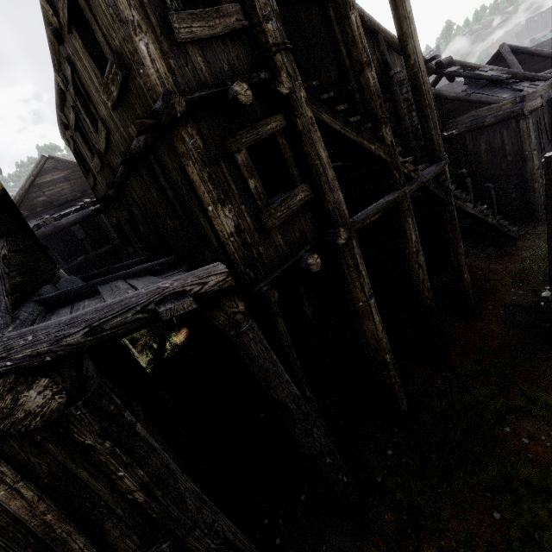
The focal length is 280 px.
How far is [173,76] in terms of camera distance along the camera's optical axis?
3756 mm

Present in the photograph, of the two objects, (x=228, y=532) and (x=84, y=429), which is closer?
(x=84, y=429)

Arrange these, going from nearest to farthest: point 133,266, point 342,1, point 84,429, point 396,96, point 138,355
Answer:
1. point 84,429
2. point 342,1
3. point 133,266
4. point 396,96
5. point 138,355

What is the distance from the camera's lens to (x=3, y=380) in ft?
8.16

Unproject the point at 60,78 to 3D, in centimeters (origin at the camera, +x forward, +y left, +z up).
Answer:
(644, 502, 460)

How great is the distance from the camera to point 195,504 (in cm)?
363

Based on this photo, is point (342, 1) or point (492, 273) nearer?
point (342, 1)

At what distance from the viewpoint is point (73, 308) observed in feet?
13.2

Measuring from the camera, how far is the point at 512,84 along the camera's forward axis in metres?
13.8

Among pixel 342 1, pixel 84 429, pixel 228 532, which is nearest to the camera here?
pixel 84 429

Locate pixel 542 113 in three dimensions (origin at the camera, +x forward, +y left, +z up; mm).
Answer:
(13352, -12872, 7865)

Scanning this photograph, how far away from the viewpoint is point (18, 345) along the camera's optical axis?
257 cm

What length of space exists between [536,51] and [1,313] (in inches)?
1254

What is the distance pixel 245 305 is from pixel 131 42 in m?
3.69

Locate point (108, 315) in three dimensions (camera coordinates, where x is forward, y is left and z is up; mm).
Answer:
(2963, 1801, -421)

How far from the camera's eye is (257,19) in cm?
435

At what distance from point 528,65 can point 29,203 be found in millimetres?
35460

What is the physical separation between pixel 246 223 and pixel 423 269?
5.27 meters

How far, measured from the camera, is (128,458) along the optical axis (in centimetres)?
309

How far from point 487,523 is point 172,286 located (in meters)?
6.51

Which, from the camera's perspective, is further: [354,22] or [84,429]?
[354,22]

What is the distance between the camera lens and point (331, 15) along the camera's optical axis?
799 centimetres

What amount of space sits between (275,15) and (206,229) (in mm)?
3564
